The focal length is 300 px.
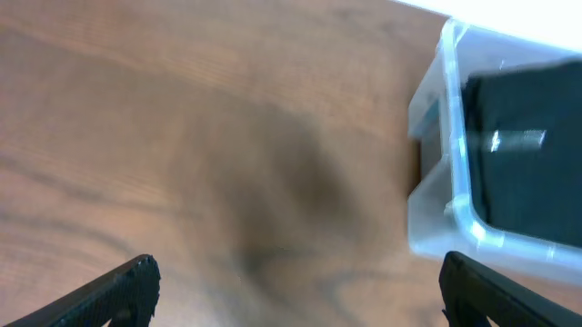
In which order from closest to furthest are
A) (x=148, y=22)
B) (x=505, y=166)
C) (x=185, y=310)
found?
(x=505, y=166) → (x=185, y=310) → (x=148, y=22)

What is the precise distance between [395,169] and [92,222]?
37.3cm

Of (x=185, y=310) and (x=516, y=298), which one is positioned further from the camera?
(x=185, y=310)

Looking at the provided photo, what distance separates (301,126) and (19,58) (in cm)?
40.4

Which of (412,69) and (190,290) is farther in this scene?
(412,69)

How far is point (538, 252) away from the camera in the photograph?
0.23 meters

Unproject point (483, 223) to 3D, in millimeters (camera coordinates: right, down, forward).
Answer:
(154, 49, 238)

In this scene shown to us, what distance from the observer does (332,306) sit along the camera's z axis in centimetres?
31.4

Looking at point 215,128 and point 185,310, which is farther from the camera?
point 215,128

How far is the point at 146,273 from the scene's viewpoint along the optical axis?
89 millimetres

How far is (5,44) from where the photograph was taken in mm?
414

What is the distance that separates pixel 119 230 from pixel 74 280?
6.0 centimetres

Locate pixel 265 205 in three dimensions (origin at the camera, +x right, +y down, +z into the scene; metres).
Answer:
(-0.034, 0.050, 0.356)

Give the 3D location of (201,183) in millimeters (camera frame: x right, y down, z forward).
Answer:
(-112, 23, 358)

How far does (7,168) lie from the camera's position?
1.101ft

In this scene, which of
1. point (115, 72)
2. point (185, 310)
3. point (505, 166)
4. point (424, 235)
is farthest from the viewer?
point (115, 72)

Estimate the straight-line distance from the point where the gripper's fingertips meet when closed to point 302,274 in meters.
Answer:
0.25

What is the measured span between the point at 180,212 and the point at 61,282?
12.9 cm

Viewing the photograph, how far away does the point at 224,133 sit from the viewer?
0.39 m

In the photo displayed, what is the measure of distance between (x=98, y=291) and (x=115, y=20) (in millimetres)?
528

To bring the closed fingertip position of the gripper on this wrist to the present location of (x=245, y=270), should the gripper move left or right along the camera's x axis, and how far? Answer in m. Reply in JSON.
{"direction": "left", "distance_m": 0.051}

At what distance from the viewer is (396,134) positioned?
431 mm

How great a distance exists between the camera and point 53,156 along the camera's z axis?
13.75 inches

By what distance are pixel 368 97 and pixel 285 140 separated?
0.16m

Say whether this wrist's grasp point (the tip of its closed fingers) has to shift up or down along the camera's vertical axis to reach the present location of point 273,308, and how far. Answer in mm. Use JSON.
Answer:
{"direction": "down", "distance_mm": 117}

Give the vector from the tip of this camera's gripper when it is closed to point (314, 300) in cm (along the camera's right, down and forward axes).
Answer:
(2.3, 11.2, 22.0)

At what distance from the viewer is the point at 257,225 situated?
344 millimetres
